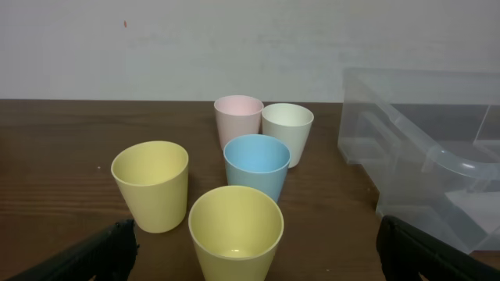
**Figure out the distance from the fingertips to the yellow cup at <150, 165>. No need to be exact. Reply in plain English.**
Straight-line range from the fingertips to the yellow cup at <150, 165>: 230 millimetres.

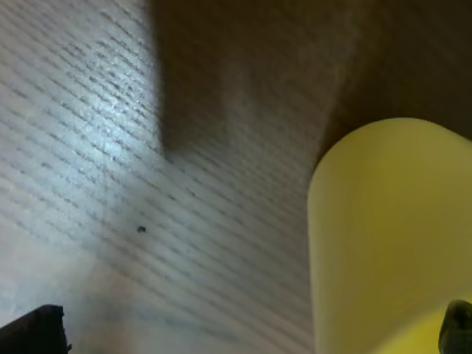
**Figure out the distance from the fingertips to the yellow cup. No need to be exact. Reply in plain English.**
Straight-line range from the fingertips to the yellow cup: 51 millimetres.

